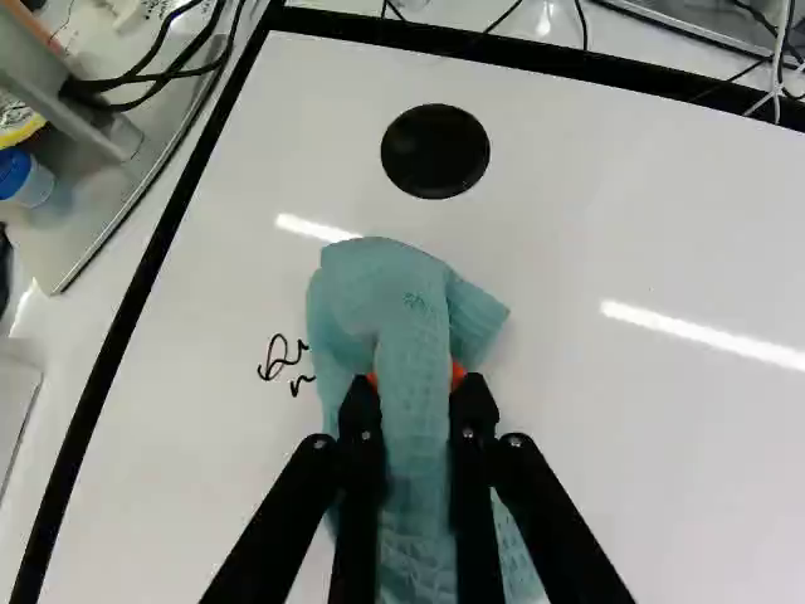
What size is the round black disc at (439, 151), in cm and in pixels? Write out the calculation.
Real size ~ 8.9 cm
Edge pixels: (381, 151), (489, 151)
Size in pixels = 489 - 381 = 108 px
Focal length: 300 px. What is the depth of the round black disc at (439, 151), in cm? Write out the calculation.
Depth = focal length * real size / size in pixels = 300 * 8.9 / 108 = 24.7 cm
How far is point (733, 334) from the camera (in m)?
0.208
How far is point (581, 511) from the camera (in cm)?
19.1
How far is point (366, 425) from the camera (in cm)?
12.4
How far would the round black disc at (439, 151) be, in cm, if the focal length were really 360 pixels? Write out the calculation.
Depth = focal length * real size / size in pixels = 360 * 8.9 / 108 = 29.7 cm
